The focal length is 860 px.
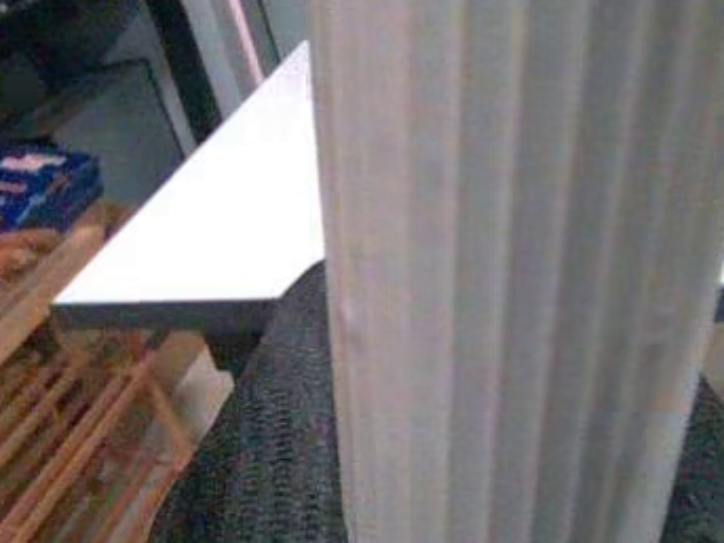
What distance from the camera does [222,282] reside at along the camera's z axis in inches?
16.31

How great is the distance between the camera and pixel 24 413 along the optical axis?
1153 mm

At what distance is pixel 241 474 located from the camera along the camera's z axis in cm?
6.3

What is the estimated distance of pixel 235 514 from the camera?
61 millimetres

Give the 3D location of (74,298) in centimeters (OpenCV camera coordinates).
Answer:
(-14.7, 1.4, 43.9)

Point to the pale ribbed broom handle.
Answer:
(545,159)

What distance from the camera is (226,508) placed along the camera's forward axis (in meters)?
0.062

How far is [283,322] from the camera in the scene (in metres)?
0.076

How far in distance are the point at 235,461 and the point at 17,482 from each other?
1110mm

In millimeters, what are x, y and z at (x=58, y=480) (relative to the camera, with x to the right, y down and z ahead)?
(-351, 240, 994)

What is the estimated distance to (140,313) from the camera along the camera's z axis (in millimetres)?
424

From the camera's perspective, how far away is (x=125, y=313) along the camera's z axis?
1.403 ft
